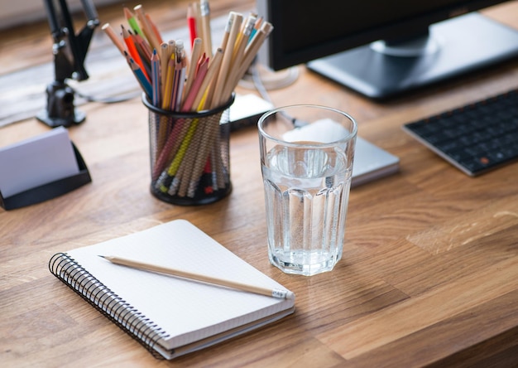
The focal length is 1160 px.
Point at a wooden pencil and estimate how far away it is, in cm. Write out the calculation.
Location: (200, 277)
Opposite edges: (99, 255), (293, 297)
Size in the image = √((293 − 99)² + (297 − 255)²) = 198 px
Physical size ≈ 16.5 cm
Depth = focal length × physical size / size in the image = 1160 × 16.5 / 198 = 96.7 cm
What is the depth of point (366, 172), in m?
1.150
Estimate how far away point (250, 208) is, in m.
1.115
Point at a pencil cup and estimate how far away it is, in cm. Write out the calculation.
Location: (189, 154)
Opposite edges: (185, 113), (194, 205)
Size in the image = √((194 − 185)² + (205 − 113)²) = 92 px
Physical size ≈ 8.7 cm
Depth = focal length × physical size / size in the image = 1160 × 8.7 / 92 = 109.7 cm
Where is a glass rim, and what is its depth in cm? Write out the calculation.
Location: (311, 143)
Opposite edges: (257, 123), (357, 128)
Size in the image = √((357 − 257)² + (128 − 123)²) = 100 px
Physical size ≈ 8.4 cm
Depth = focal length × physical size / size in the image = 1160 × 8.4 / 100 = 97.4 cm
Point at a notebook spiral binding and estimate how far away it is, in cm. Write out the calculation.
Location: (107, 302)
Opposite edges: (51, 258), (163, 357)
Size in the image = √((163 − 51)² + (357 − 258)²) = 149 px
Physical size ≈ 12.3 cm
Depth = focal length × physical size / size in the image = 1160 × 12.3 / 149 = 95.8 cm
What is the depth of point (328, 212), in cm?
99.9
